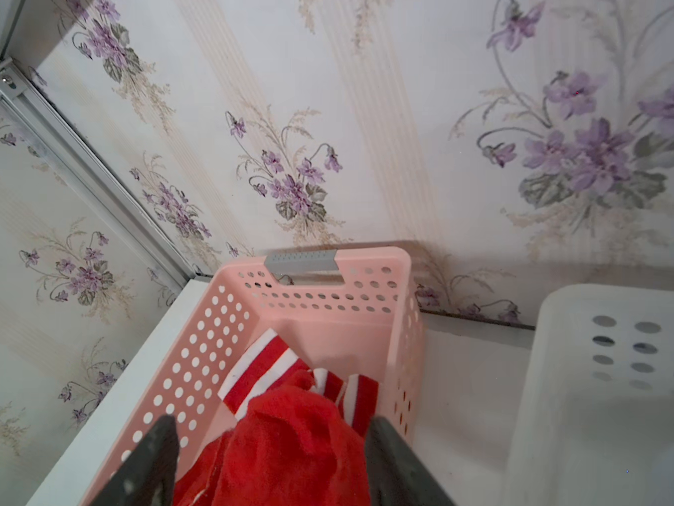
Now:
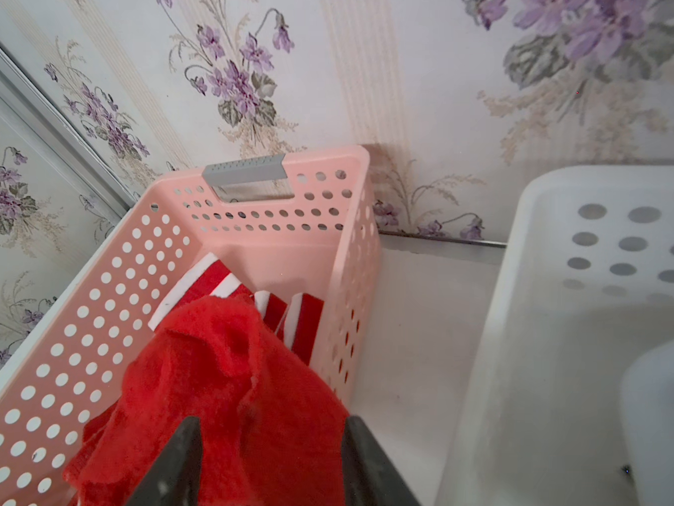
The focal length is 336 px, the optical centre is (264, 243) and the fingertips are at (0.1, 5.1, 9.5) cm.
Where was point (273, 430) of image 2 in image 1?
[355, 504]
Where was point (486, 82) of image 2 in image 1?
[506, 202]
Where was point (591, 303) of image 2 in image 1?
[621, 393]
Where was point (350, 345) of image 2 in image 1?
[404, 424]
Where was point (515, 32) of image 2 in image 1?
[525, 170]
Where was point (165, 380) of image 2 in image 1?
[261, 457]
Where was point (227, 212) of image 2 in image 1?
[284, 293]
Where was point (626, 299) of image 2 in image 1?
[651, 391]
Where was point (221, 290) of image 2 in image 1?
[281, 364]
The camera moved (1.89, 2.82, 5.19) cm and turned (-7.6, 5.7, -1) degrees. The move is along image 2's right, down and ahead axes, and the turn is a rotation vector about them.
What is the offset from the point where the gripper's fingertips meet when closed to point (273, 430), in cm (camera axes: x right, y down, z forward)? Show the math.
Match in image 1: (355, 504)
Lens distortion: small
Corrected for the turn = (355, 504) rotated by (7.6, -5.7, 1) degrees = (310, 436)
Disparity in x = 310 − 273 = 37 px
Pixels from centre = 310 − 264 = 46 px
Depth = (focal length × move right − pixels from centre × move ahead) / disparity = (336 × 1.89 − 46 × 5.19) / 37 = (635.04 − 238.74) / 37 = 396.3 / 37 = 10.7 cm
Right of the camera ≈ 0.3 cm
Down from the camera ≈ 5.5 cm
Offset = (right, down, depth) − fingertips = (0.3, 5.5, 10.7) − (0.1, 5.1, 9.5) = (0.2, 0.4, 1.2) cm
Between the fingers? maybe
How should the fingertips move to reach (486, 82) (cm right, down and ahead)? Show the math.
Match in image 1: (506, 202)
Lens distortion: small, but non-square pixels can throw off triangulation
Depth by eye ≈ 18.2 cm
Right of the camera ≈ 12.0 cm
Down from the camera ≈ -8.1 cm
Offset = (right, down, depth) − fingertips = (12.0, -8.1, 18.2) − (0.1, 5.1, 9.5) = (11.9, -13.2, 8.7) cm
Between the fingers? no
